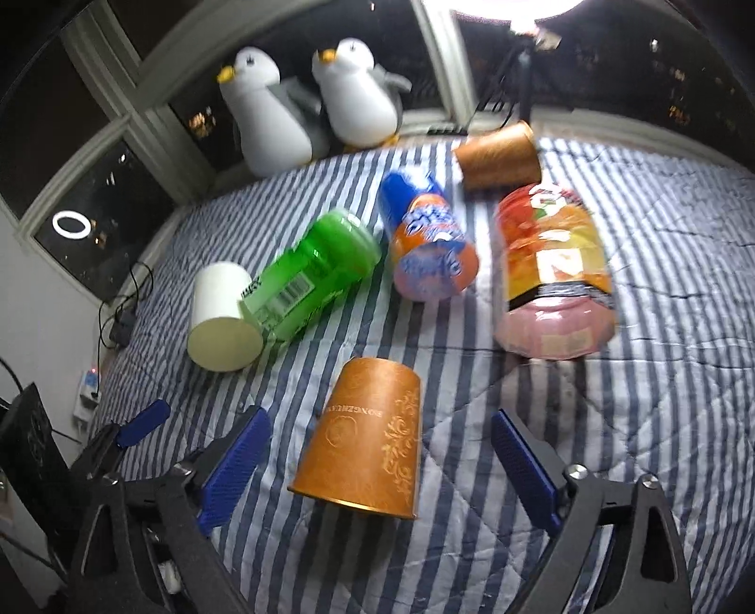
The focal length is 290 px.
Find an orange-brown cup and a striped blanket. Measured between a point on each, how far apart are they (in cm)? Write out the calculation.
Orange-brown cup: pixel (366, 432), depth ≈ 13.6 cm
Striped blanket: pixel (614, 402), depth ≈ 14.5 cm
Difference across the image ≈ 16.5 cm
Depth difference = 14.5 - 13.6 = 0.9 cm
Total distance = √(difference across the image² + depth difference²) = √(16.5² + 0.9²) = 16.5 cm
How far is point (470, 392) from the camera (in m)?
0.19
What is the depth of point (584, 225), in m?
0.14
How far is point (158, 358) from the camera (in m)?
0.33
